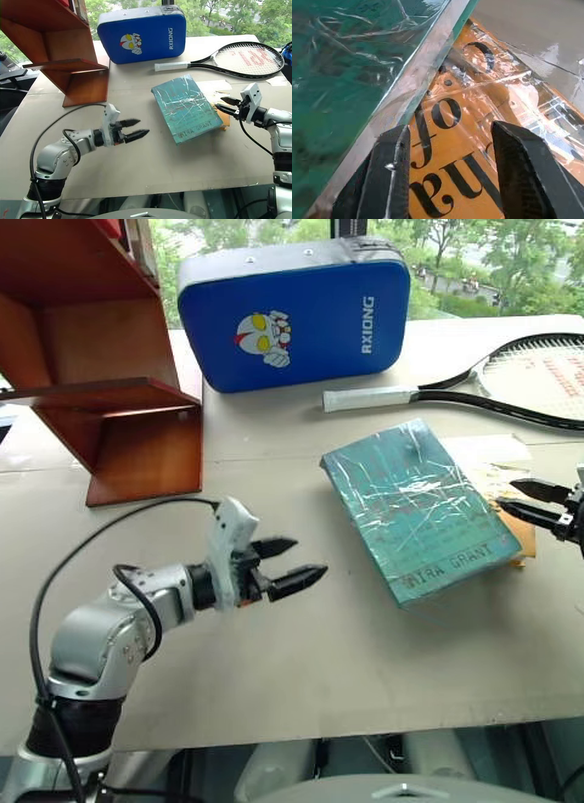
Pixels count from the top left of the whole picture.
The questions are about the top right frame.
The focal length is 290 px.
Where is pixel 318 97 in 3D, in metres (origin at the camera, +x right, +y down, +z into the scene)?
(-0.051, -0.005, 0.122)

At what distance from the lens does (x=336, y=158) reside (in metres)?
0.10

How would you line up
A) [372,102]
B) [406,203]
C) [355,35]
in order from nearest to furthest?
[406,203]
[372,102]
[355,35]

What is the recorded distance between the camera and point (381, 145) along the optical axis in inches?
3.04

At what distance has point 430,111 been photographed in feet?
0.48

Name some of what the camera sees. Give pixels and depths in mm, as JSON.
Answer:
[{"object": "thinner orange book", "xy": [486, 175], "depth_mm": 127}]

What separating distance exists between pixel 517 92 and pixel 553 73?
3.9 cm

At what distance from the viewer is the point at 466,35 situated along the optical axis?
7.39 inches

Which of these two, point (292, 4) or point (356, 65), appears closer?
point (356, 65)

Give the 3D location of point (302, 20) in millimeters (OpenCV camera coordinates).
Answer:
(-79, -52, 164)

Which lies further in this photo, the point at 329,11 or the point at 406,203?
the point at 329,11

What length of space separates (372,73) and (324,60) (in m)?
0.03

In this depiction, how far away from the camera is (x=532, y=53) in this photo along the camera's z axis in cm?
19.0

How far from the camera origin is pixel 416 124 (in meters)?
0.14

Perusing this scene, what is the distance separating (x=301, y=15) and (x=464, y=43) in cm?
10.1

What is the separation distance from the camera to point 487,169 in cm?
12.9

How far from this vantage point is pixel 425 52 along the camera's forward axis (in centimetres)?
14.5

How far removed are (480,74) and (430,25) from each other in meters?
0.04
